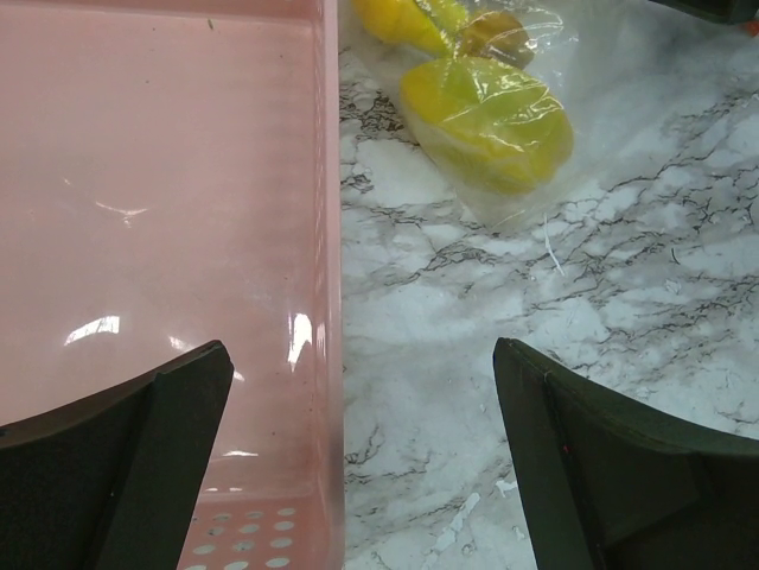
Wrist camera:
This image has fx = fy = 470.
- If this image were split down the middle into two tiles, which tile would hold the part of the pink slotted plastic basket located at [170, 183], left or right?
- left
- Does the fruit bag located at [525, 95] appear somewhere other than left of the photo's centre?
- yes
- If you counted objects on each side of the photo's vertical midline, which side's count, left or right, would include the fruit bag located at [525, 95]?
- right
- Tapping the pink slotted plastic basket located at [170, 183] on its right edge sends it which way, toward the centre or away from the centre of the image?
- away from the centre
